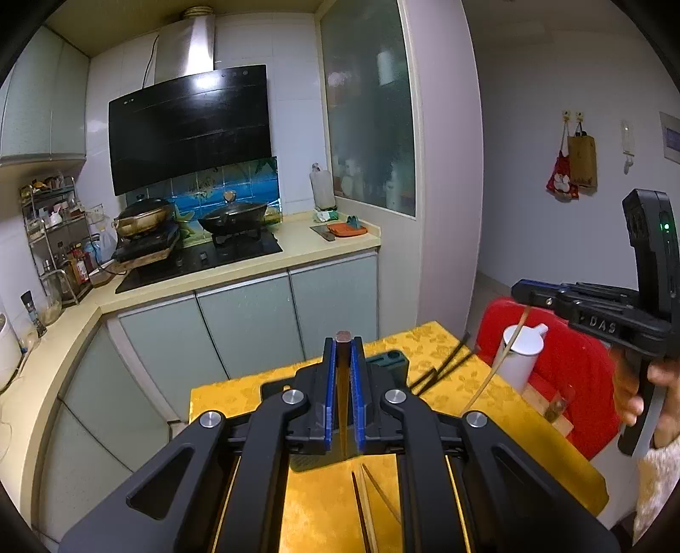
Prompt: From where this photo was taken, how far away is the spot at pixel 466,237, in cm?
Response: 89.7 centimeters

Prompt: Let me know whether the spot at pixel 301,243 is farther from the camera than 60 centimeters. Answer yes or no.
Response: yes

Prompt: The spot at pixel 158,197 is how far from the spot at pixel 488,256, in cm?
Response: 255.7 centimeters

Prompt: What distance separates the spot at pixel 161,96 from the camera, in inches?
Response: 31.2 inches

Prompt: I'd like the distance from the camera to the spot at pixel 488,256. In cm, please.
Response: 211.7 centimeters

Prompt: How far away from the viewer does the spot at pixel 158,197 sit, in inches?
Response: 43.3 inches

